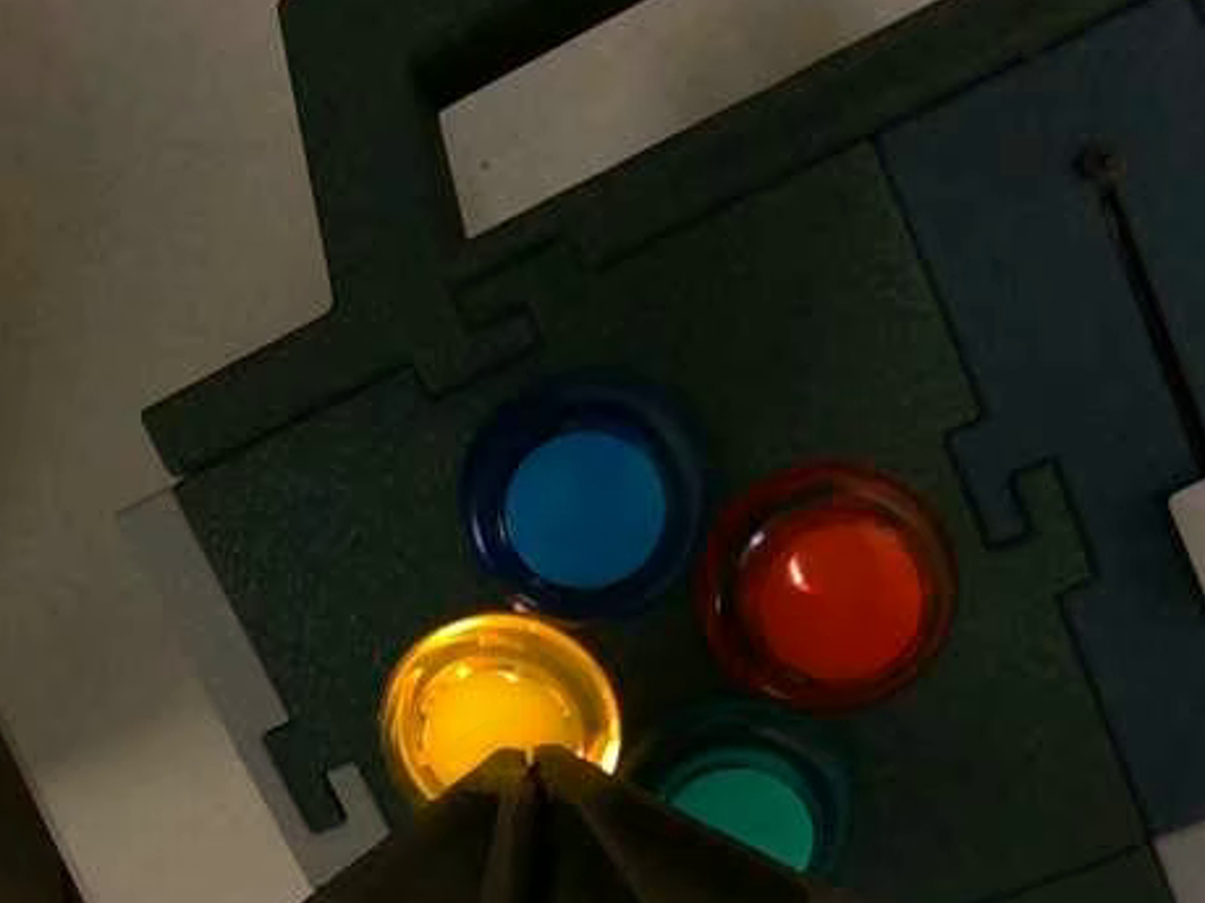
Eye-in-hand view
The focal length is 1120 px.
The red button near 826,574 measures 1.2 inches across.
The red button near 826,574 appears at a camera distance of 5.4 inches.
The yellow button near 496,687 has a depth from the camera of 5.8 inches.
